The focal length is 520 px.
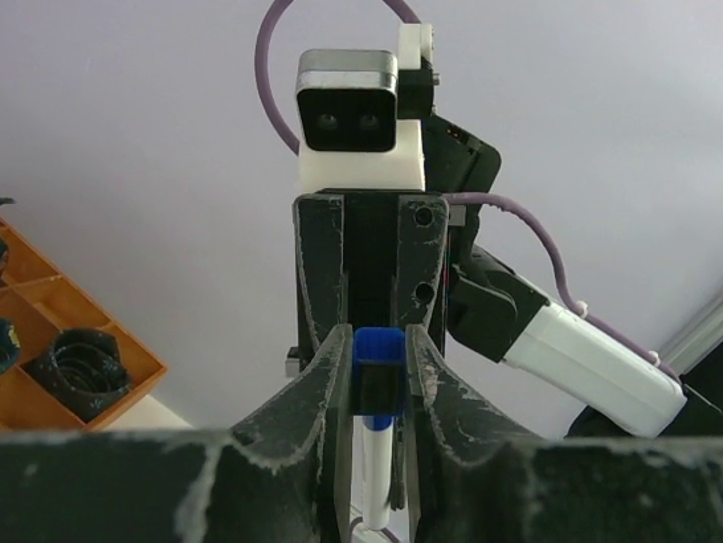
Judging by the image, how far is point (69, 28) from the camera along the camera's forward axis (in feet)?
2.064

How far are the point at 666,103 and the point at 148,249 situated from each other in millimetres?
723

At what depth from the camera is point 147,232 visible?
69.0cm

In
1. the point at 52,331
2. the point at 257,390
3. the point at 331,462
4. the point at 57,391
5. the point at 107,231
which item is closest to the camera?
the point at 331,462

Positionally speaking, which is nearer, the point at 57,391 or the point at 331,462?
the point at 331,462

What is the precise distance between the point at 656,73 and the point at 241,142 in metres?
0.557

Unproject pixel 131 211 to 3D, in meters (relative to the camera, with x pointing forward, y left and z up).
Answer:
(0.682, 0.298, 0.078)

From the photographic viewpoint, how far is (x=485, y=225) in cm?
70.2

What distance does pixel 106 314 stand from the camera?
25.43 inches

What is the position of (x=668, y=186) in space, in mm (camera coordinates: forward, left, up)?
(701, -432, 120)

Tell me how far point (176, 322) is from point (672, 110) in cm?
73.7

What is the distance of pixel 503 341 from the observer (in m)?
0.334

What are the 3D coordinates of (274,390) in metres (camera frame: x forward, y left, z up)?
(0.753, 0.124, -0.171)

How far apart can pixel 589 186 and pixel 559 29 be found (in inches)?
8.26

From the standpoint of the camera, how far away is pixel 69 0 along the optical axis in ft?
2.041

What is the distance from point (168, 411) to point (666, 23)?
82.2 centimetres

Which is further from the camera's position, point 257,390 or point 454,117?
point 257,390

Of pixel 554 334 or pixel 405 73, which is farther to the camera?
pixel 554 334

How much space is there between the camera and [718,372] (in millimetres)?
750

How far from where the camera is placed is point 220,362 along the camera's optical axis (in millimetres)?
737

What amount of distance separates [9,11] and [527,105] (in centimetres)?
64.3

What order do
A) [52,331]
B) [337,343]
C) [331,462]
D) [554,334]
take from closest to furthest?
1. [331,462]
2. [337,343]
3. [554,334]
4. [52,331]

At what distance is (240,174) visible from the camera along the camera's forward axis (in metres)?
0.678
